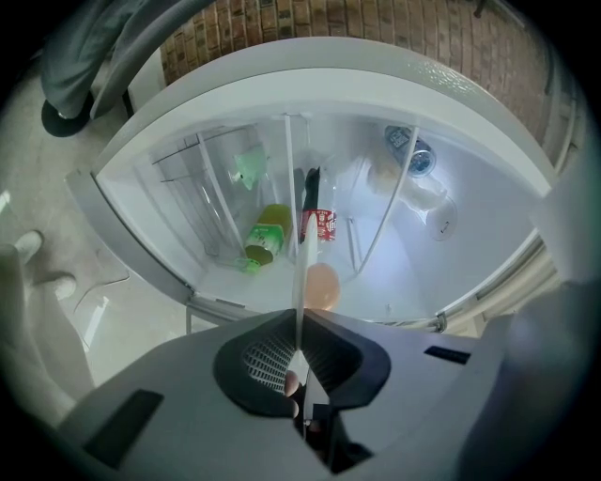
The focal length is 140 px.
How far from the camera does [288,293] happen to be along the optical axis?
0.40 m

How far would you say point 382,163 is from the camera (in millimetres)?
298

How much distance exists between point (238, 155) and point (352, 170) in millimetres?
379

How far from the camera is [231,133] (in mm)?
320

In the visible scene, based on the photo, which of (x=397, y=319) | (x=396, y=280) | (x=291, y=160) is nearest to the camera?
(x=291, y=160)

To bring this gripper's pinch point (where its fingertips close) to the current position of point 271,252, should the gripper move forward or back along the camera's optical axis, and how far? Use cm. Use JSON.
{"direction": "forward", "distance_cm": 29.4}

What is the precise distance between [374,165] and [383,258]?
311mm

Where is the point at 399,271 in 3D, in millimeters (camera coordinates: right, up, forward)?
(343, -100, 417)

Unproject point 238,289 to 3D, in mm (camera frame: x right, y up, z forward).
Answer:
(-189, -151, 412)

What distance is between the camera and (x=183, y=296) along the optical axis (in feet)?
1.21

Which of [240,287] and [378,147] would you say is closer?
[378,147]

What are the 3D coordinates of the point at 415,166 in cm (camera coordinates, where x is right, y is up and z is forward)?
(22.6, 14.5, 20.9)

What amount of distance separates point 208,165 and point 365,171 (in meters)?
0.48

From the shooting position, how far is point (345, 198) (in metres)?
0.55

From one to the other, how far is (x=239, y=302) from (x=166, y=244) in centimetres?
25.7

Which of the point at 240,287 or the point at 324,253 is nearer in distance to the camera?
the point at 240,287

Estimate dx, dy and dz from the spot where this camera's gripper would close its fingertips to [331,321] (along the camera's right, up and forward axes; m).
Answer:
(0.014, 0.002, -0.027)

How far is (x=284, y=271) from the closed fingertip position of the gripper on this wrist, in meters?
0.35

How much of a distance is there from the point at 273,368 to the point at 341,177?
1.822 feet

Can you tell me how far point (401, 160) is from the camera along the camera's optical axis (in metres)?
0.22

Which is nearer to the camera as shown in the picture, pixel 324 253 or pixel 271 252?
pixel 271 252

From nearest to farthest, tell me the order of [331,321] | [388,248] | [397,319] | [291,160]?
1. [331,321]
2. [291,160]
3. [397,319]
4. [388,248]

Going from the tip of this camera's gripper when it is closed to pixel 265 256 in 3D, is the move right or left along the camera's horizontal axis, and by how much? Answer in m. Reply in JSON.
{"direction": "left", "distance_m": 0.103}

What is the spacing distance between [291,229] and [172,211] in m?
0.41

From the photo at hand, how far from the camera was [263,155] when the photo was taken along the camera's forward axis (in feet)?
1.36

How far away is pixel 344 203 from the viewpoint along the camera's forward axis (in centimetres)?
57.1

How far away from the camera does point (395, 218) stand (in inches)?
21.54
